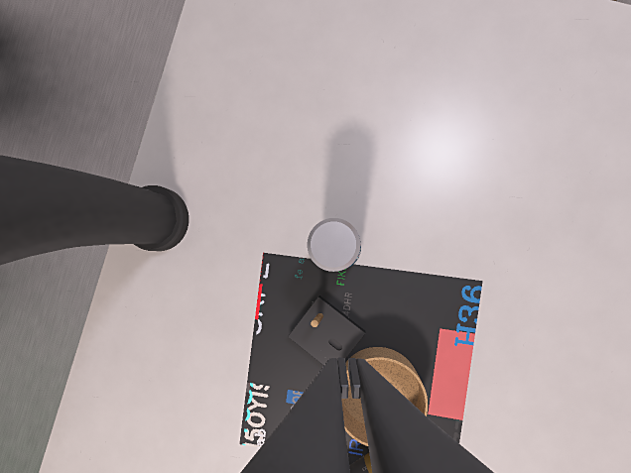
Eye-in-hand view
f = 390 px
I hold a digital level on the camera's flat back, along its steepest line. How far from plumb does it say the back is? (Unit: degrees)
82
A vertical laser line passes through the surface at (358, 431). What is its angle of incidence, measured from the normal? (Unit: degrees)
89
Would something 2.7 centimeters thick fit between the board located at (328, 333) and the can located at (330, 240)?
yes
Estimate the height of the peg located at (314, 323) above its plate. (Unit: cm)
5.9
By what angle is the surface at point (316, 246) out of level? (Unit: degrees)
0
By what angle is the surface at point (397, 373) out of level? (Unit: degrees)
0
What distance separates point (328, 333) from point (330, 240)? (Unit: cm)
16.4
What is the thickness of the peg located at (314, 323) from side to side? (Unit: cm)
0.8
